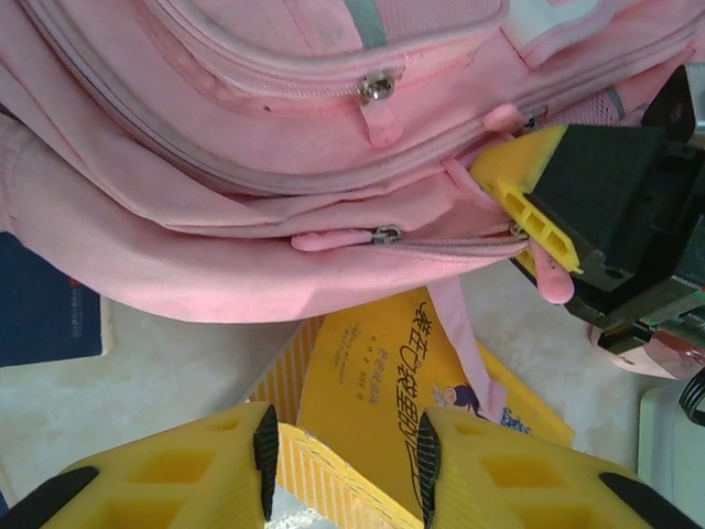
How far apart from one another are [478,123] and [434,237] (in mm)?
53

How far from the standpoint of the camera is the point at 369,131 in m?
0.16

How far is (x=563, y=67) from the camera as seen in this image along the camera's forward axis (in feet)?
0.65

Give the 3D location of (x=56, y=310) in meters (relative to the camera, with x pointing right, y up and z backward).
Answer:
(-0.134, -0.020, -0.199)

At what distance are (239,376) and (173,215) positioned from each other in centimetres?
13.2

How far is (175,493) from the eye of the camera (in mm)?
59

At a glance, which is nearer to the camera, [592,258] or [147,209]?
[147,209]

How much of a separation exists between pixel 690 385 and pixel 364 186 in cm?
28.6

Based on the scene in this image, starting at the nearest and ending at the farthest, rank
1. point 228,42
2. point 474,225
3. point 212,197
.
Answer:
point 228,42, point 212,197, point 474,225

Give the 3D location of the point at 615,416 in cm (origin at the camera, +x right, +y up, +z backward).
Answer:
(21.7, -11.9, -34.4)

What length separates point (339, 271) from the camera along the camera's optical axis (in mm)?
165

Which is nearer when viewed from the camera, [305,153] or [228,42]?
[228,42]

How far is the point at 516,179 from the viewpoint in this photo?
0.17 metres

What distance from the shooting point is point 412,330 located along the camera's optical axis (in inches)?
10.26

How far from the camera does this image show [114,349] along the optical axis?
0.23 metres

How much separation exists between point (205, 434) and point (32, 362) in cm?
16.9

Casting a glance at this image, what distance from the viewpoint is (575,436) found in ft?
1.08

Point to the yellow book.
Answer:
[386,375]
